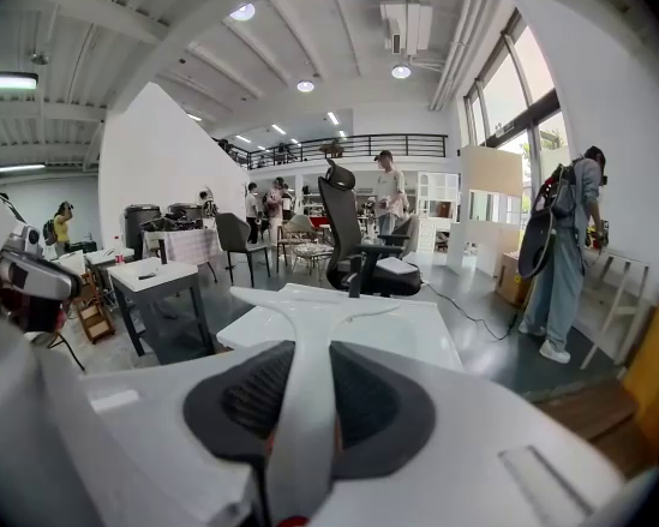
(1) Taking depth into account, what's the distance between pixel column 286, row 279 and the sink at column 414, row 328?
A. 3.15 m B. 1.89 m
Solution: B. 1.89 m
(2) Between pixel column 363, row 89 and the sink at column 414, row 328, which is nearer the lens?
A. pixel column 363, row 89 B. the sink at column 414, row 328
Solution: B. the sink at column 414, row 328
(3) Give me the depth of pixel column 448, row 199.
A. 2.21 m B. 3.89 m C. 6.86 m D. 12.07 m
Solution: B. 3.89 m
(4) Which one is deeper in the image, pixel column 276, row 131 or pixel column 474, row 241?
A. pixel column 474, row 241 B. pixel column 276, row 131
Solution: B. pixel column 276, row 131
